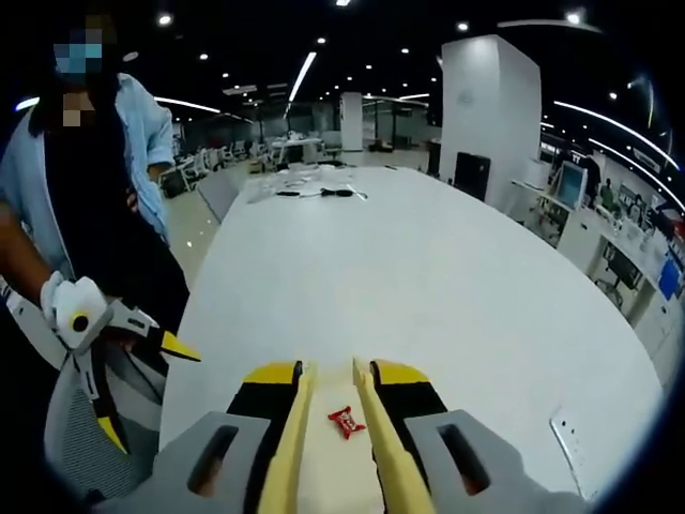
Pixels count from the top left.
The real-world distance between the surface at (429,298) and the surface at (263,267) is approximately 38.1 centimeters.
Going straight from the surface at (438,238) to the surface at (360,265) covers 28.0 centimeters.
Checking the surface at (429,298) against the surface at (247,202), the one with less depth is the surface at (429,298).
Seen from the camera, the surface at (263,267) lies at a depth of 52.7 centimeters.
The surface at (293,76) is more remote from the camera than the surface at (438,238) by 343.0 centimeters.
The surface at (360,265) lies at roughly 52.4 centimeters from the camera.
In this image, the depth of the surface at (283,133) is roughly 534.9 centimeters.
